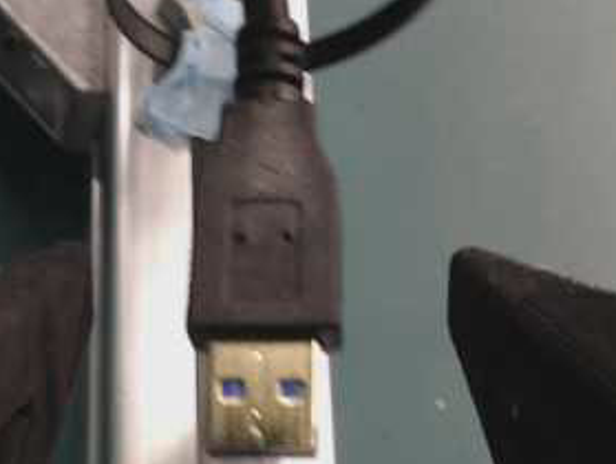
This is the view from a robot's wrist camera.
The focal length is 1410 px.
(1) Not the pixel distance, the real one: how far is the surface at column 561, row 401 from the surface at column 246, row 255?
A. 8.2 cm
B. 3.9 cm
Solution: B. 3.9 cm
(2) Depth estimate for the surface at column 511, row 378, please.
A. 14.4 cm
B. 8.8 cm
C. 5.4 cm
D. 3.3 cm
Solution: A. 14.4 cm
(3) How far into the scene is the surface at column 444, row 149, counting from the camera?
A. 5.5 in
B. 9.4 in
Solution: B. 9.4 in
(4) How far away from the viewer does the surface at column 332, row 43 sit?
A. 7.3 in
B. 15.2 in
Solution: A. 7.3 in
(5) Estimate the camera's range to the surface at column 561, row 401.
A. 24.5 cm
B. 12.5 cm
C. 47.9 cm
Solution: B. 12.5 cm
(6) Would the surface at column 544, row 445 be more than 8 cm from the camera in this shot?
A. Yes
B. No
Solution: A. Yes
